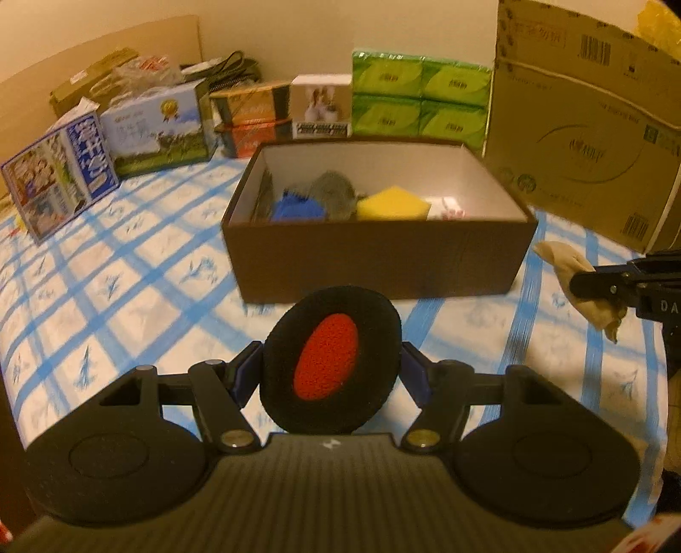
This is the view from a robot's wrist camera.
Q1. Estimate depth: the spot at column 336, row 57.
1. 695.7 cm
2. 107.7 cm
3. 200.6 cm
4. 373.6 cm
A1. 2. 107.7 cm

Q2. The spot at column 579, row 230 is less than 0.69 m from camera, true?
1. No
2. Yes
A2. 2. Yes

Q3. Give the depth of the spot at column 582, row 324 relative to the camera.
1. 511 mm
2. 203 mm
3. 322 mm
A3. 3. 322 mm

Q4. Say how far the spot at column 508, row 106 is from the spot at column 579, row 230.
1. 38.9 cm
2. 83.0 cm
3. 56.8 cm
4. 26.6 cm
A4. 4. 26.6 cm

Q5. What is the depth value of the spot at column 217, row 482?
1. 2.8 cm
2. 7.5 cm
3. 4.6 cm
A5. 3. 4.6 cm

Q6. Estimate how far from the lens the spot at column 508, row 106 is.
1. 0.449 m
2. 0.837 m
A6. 1. 0.449 m

